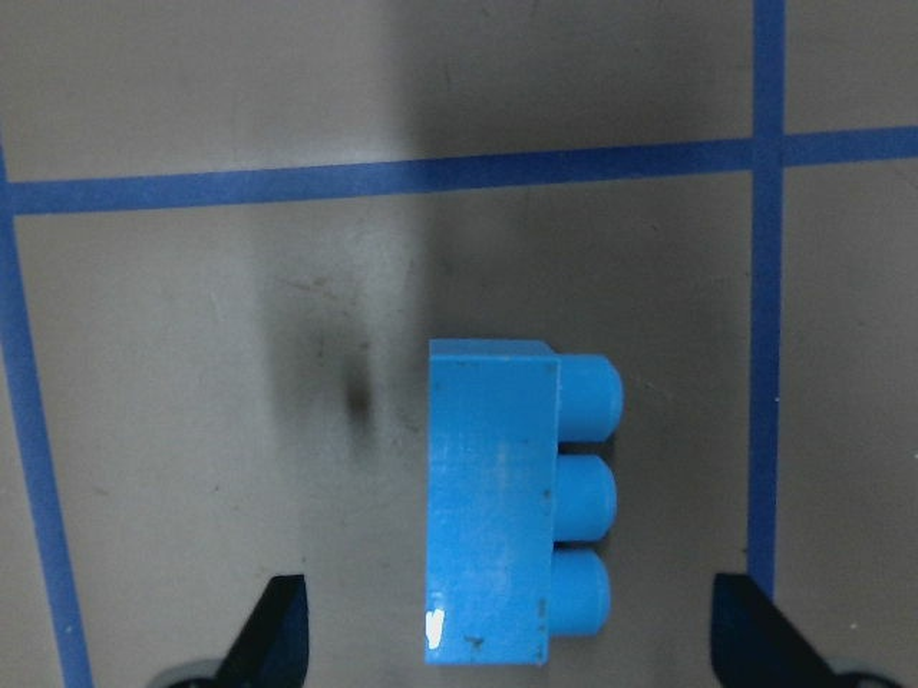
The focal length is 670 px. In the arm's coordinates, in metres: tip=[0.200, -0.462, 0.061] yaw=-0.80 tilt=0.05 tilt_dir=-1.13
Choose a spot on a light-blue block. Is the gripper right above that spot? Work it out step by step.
Light-blue block: pixel (505, 498)
Where the gripper would land: (500, 529)
Error right in the picture ≈ 0.002 m
Error up in the picture ≈ 0.009 m
Picture right, in the arm's axes = (cos(yaw), sin(yaw)) = (cos(-0.80), sin(-0.80)) = (0.697, -0.717)
Picture up, in the arm's axes = (-sin(yaw), cos(yaw)) = (0.717, 0.697)
Move = error right * picture right + error up * picture up = 0.002 * (0.697, -0.717) + 0.009 * (0.717, 0.697) = (0.008, 0.005) m
Target = tip + move = (0.200, -0.462) + (0.008, 0.005) = (0.208, -0.457) m
Distance to move = sqrt(0.008^2 + 0.005^2) = 0.009 m
Lined up (within 0.02 m)? 0.009 < 0.02, so yes
